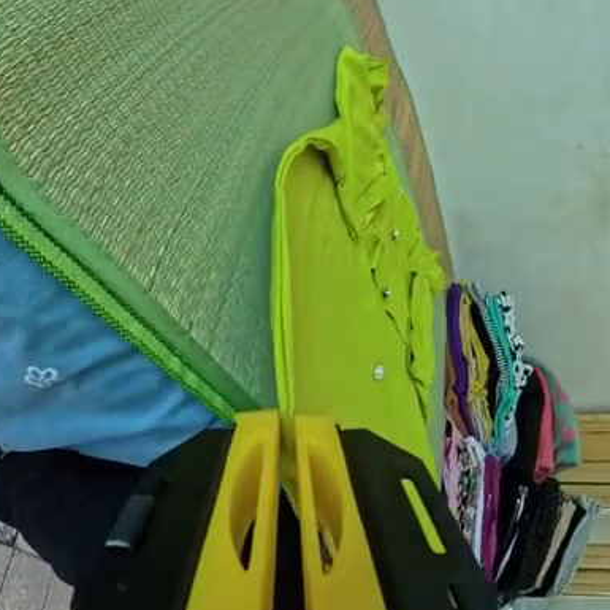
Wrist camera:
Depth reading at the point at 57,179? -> around 19.7 cm
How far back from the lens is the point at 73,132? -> around 20.9 cm
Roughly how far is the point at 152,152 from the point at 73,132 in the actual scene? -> around 6.1 cm
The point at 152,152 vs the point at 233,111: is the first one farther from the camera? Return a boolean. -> false
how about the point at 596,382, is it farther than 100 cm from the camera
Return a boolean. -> true
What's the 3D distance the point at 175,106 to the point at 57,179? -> around 12.6 cm
